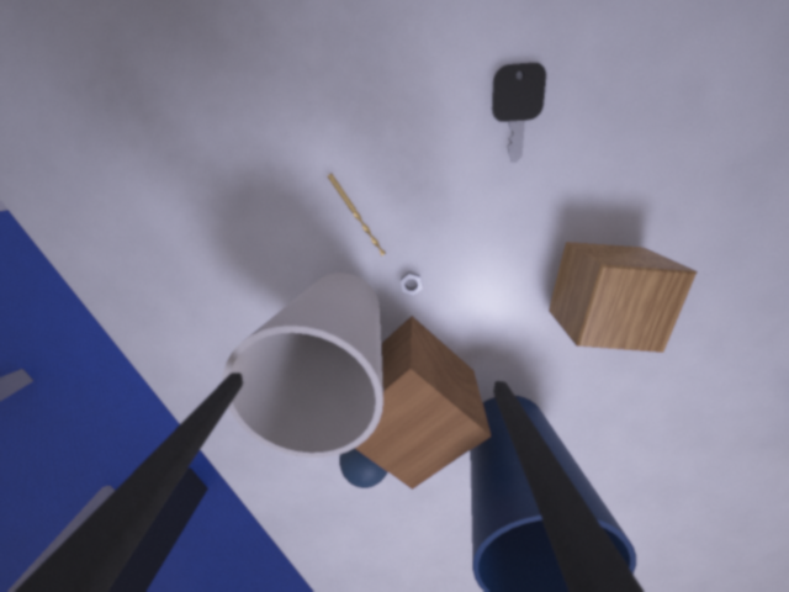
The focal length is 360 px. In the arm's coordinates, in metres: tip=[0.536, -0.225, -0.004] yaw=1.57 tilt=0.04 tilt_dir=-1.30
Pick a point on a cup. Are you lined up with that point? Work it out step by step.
Cup: pixel (313, 373)
Going straight down, the gripper lands at: (369, 376)
Offset right in the picture ≈ -0.040 m
Offset up in the picture ≈ -0.038 m
Picture right, in the arm's axes = (cos(yaw), sin(yaw)) = (cos(1.57), sin(1.57)) = (0.001, 1.000)
Picture up, in the arm's axes = (-sin(yaw), cos(yaw)) = (-1.000, 0.001)
Move = offset right × picture right + offset up × picture up = -0.040 × (0.001, 1.000) + (-0.038) × (-1.000, 0.001) = (0.038, -0.040) m
Target = tip + move = (0.536, -0.225) + (0.038, -0.040) = (0.574, -0.265) m
Distance to move = √(0.038² + (-0.040)²) = 0.055 m
Lined up (within 0.02 m)? 0.055 ≥ 0.02, so no
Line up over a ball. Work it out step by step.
Ball: pixel (360, 469)
Going straight down, the gripper lands at: (369, 376)
Offset right in the picture ≈ -0.013 m
Offset up in the picture ≈ -0.122 m
Picture right, in the arm's axes = (cos(yaw), sin(yaw)) = (cos(1.57), sin(1.57)) = (0.001, 1.000)
Picture up, in the arm's axes = (-sin(yaw), cos(yaw)) = (-1.000, 0.001)
Move = offset right × picture right + offset up × picture up = -0.013 × (0.001, 1.000) + (-0.122) × (-1.000, 0.001) = (0.122, -0.013) m
Target = tip + move = (0.536, -0.225) + (0.122, -0.013) = (0.658, -0.238) m
Distance to move = √(0.122² + (-0.013)²) = 0.123 m
Lined up already (within 0.02 m)? 0.123 ≥ 0.02, so no
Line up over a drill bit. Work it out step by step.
Drill bit: pixel (354, 211)
Going straight down, the gripper lands at: (369, 376)
Offset right in the picture ≈ -0.020 m
Offset up in the picture ≈ 0.052 m
Picture right, in the arm's axes = (cos(yaw), sin(yaw)) = (cos(1.57), sin(1.57)) = (0.001, 1.000)
Picture up, in the arm's axes = (-sin(yaw), cos(yaw)) = (-1.000, 0.001)
Move = offset right × picture right + offset up × picture up = -0.020 × (0.001, 1.000) + 0.052 × (-1.000, 0.001) = (-0.052, -0.020) m
Target = tip + move = (0.536, -0.225) + (-0.052, -0.020) = (0.484, -0.245) m
Distance to move = √((-0.052)² + (-0.020)²) = 0.056 m
Lined up already (within 0.02 m)? 0.056 ≥ 0.02, so no
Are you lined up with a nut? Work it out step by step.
Nut: pixel (411, 289)
Going straight down, the gripper lands at: (369, 376)
Offset right in the picture ≈ 0.016 m
Offset up in the picture ≈ 0.003 m
Picture right, in the arm's axes = (cos(yaw), sin(yaw)) = (cos(1.57), sin(1.57)) = (0.001, 1.000)
Picture up, in the arm's axes = (-sin(yaw), cos(yaw)) = (-1.000, 0.001)
Move = offset right × picture right + offset up × picture up = 0.016 × (0.001, 1.000) + 0.003 × (-1.000, 0.001) = (-0.003, 0.016) m
Target = tip + move = (0.536, -0.225) + (-0.003, 0.016) = (0.533, -0.209) m
Distance to move = √((-0.003)² + 0.016²) = 0.016 m
Lined up (within 0.02 m)? 0.016 < 0.02, so yes
